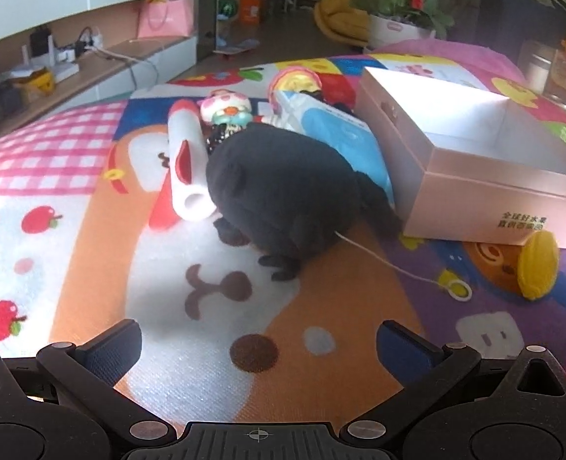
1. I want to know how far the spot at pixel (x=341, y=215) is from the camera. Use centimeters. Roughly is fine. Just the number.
19
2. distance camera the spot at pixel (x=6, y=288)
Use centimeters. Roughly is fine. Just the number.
17
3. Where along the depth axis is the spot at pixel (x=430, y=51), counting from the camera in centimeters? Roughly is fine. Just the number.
77
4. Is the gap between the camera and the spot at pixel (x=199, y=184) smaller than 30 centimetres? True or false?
true
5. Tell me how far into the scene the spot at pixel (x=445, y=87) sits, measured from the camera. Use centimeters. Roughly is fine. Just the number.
35
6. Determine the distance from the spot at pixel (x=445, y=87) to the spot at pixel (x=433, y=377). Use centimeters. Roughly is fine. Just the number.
36
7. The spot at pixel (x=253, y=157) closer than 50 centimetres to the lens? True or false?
true
